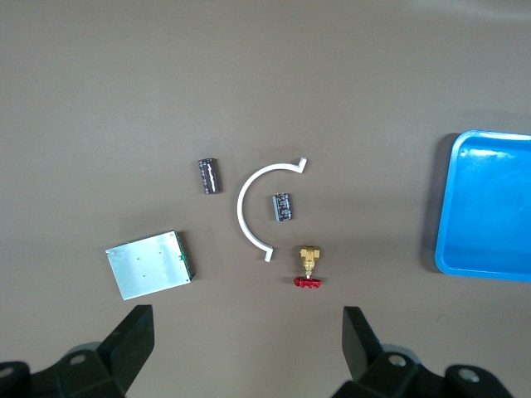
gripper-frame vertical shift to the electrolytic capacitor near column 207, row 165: up 9.2 cm
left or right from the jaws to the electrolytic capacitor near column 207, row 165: left
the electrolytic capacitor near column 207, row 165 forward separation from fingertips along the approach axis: 41.4 cm
